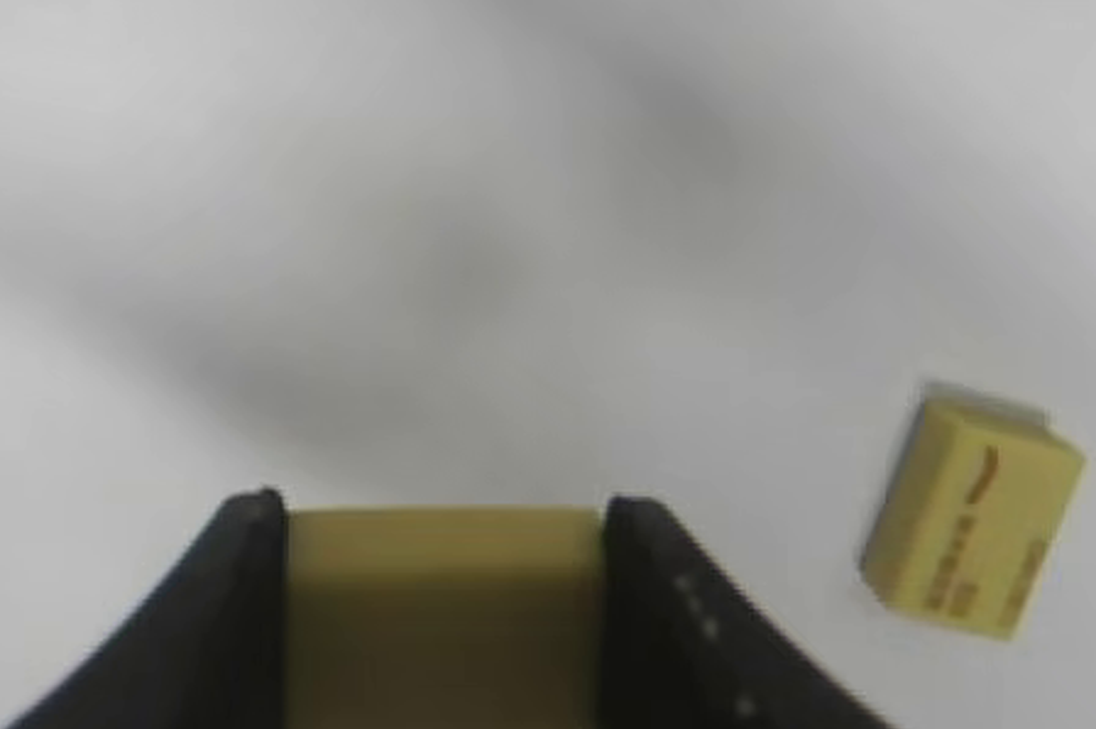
Q1. ok so the loose eraser at <967, 510> and the yellow eraser at <441, 634>, which one is further away from the camera in this shot
A1. The loose eraser.

Q2. How long is the loose eraser at <967, 510> in actual size (millimeters)?
A2. 36 mm.

